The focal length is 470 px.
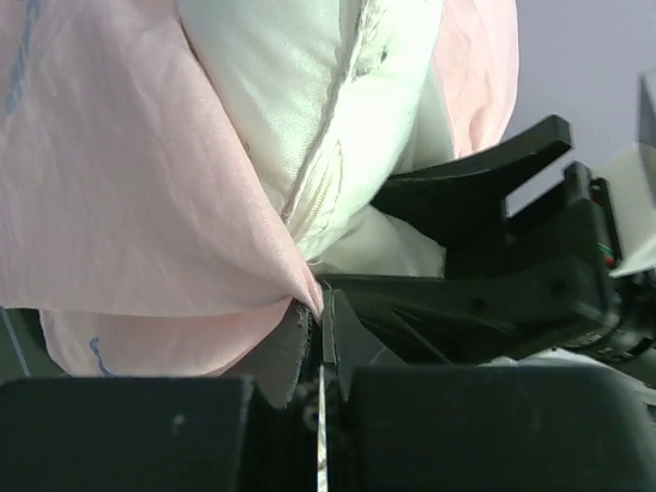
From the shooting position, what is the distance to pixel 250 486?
0.118 ft

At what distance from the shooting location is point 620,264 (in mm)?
186

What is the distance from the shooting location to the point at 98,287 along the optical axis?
0.169m

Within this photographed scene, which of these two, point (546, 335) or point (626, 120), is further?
point (626, 120)

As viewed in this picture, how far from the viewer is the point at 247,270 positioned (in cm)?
14.6

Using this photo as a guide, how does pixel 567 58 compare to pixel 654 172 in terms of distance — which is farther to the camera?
pixel 567 58

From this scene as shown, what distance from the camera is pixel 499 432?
3.2cm

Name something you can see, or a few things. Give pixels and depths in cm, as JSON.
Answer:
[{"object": "pillow", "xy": [307, 88], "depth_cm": 15.0}, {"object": "pillowcase", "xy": [103, 183], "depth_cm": 16.4}]

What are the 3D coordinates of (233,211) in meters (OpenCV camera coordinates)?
(-0.028, -0.010, 0.142)

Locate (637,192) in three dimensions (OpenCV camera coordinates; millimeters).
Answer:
(125, -22, 187)

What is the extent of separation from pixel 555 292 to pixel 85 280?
0.174 metres

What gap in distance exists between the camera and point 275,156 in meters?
0.153

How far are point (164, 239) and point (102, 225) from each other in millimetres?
27

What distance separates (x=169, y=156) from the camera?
14.9 centimetres

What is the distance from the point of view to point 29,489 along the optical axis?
0.096ft

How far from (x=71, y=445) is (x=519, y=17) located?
82.4 cm

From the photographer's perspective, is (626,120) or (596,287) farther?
(626,120)

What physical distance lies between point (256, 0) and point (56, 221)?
107 mm
